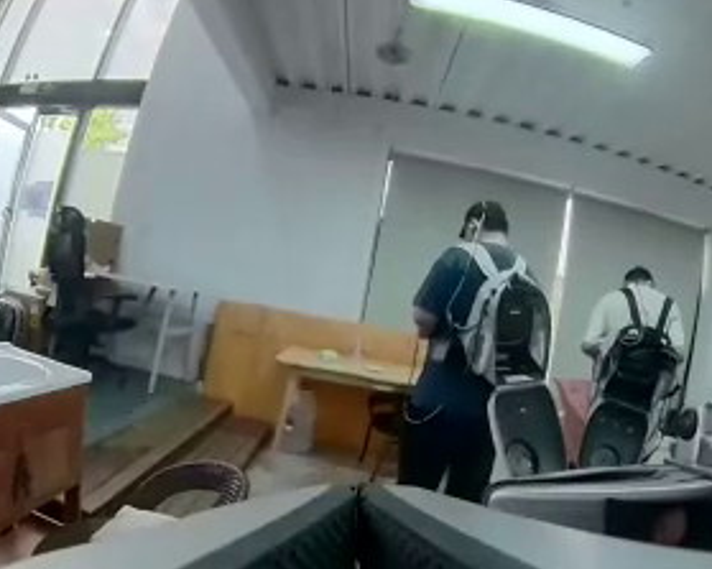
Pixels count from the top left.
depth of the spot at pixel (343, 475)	8 ft
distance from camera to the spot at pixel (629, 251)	12 ft
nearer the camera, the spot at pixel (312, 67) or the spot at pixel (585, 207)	the spot at pixel (312, 67)
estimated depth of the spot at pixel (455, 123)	11 ft
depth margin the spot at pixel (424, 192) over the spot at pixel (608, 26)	6 ft
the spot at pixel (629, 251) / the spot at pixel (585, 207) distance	2 ft
